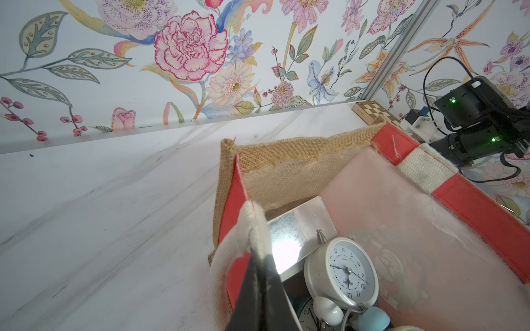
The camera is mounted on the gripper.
(1) Were the round clock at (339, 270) dragged directly toward the gripper, would it drift right or left in this view?
Solution: left
(2) If this image were rotated 180 degrees, which side of the gripper would the round clock be on, right or left?
Solution: left
